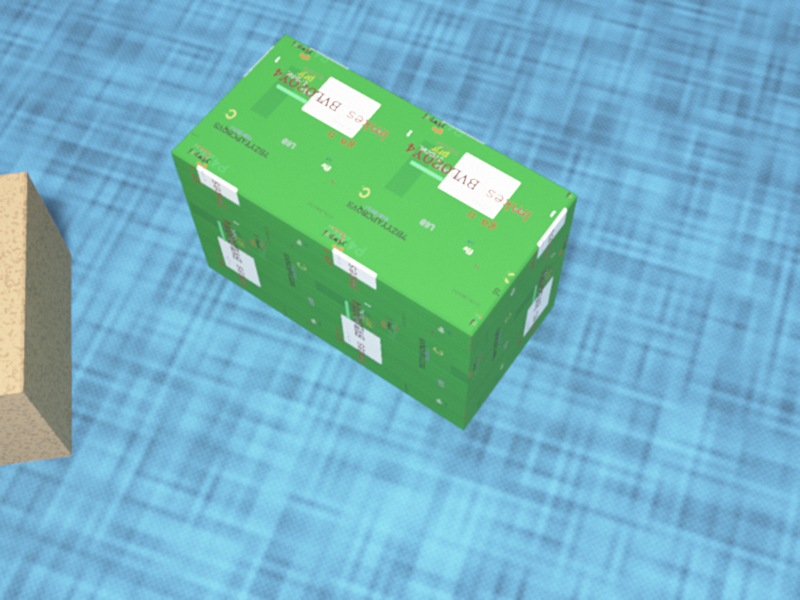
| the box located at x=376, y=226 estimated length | 14.1 cm |
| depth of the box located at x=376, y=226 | 35.9 cm |
